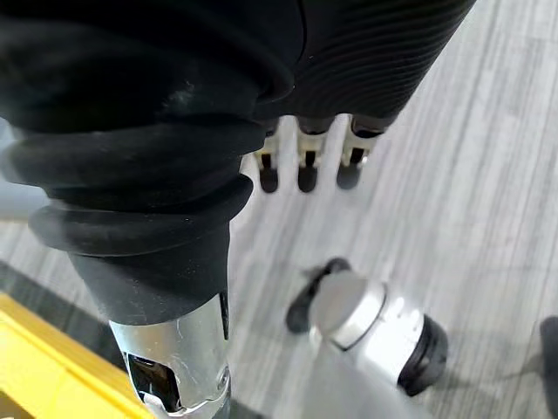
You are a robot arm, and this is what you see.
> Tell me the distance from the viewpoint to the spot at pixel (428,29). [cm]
6.0
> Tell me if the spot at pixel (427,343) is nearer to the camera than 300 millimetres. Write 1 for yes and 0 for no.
1
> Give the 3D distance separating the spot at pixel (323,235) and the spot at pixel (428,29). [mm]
557
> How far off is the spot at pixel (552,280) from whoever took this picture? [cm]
53.0
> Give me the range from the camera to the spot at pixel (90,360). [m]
0.514
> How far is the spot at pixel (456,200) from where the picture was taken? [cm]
57.5
